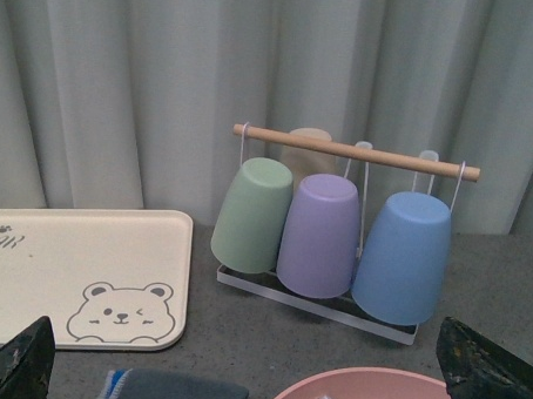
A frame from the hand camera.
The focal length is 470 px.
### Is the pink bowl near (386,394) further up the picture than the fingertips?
No.

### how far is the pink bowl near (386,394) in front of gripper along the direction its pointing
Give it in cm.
Along where the gripper points, the separation between its tips and the pink bowl near (386,394) is 14.8 centimetres.

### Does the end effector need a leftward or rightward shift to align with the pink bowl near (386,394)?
The side of the gripper that the pink bowl near (386,394) is on is the right.

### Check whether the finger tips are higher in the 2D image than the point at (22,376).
Yes.

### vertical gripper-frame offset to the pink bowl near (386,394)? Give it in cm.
In the gripper's frame, the pink bowl near (386,394) sits relative to its pointing line, up or down, at 19.9 centimetres down.

